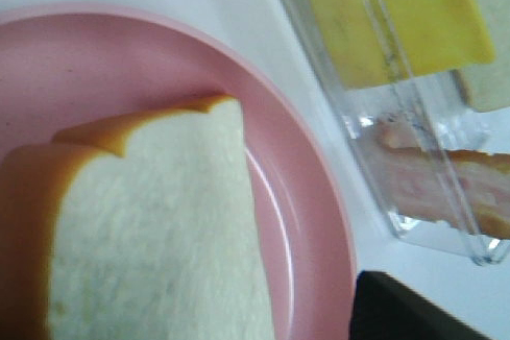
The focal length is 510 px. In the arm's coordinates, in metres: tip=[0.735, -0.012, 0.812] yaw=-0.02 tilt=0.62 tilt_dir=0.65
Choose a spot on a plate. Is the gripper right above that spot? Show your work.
Plate: pixel (10, 77)
Where the gripper would land: (73, 262)
Offset right in the picture ≈ -0.024 m
Offset up in the picture ≈ 0.064 m
Picture right, in the arm's axes = (cos(yaw), sin(yaw)) = (cos(-0.02), sin(-0.02)) = (1.000, -0.020)
Picture up, in the arm's axes = (-sin(yaw), cos(yaw)) = (0.020, 1.000)
Move = offset right · picture right + offset up · picture up = -0.024 · (1.000, -0.020) + 0.064 · (0.020, 1.000) = (-0.023, 0.064) m
Goal = tip + move = (0.735, -0.012) + (-0.023, 0.064) = (0.712, 0.052) m
Distance to move = √((-0.023)² + 0.064²) = 0.068 m
Lined up (within 0.02 m)? 0.068 ≥ 0.02, so no
